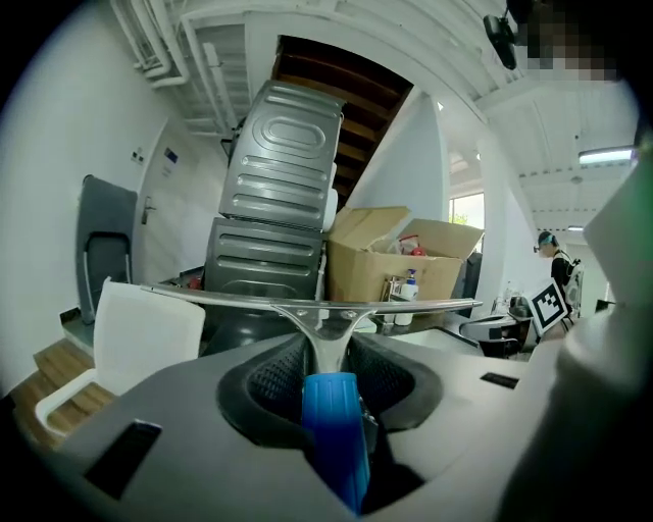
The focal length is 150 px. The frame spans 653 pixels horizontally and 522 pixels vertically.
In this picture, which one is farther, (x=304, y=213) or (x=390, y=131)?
(x=390, y=131)

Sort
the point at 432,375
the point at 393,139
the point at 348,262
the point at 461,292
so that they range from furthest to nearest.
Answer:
the point at 393,139
the point at 461,292
the point at 348,262
the point at 432,375

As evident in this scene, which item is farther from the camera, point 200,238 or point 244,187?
point 200,238

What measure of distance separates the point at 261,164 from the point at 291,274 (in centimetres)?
52.6

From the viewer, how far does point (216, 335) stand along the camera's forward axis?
28.3 centimetres

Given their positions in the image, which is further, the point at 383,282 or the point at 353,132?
the point at 353,132

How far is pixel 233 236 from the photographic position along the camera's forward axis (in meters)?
0.604

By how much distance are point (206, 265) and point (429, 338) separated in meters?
0.943

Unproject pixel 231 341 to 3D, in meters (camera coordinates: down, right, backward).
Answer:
(0.179, -0.210, -0.283)

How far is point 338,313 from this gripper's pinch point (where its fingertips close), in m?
0.014

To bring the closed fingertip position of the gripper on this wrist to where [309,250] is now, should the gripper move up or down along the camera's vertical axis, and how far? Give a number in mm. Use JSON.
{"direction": "up", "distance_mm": 98}

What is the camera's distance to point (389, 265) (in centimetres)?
52.1

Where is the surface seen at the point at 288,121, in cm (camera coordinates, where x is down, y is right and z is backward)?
(-69.3, -19.3, -60.6)

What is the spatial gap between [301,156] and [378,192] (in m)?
1.367

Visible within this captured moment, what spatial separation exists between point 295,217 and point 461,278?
1596mm

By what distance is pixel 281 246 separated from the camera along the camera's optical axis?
675mm

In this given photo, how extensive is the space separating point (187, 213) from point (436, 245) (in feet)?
10.561

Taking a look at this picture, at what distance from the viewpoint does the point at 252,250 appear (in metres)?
0.637

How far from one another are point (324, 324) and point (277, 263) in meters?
0.612

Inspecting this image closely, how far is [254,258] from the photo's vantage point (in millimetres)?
643

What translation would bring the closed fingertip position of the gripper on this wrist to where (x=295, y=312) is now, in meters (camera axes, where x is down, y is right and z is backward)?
(-0.011, -0.033, -0.007)

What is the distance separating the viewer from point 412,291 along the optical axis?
501 millimetres

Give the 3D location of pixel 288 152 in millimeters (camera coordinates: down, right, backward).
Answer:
(-509, -182, -630)

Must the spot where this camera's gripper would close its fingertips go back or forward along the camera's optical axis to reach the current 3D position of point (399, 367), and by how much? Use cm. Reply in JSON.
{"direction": "back", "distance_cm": 4.6}

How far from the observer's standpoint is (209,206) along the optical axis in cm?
210.0

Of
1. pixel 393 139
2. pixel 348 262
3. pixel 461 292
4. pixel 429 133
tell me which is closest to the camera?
pixel 348 262

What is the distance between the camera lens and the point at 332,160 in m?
0.712
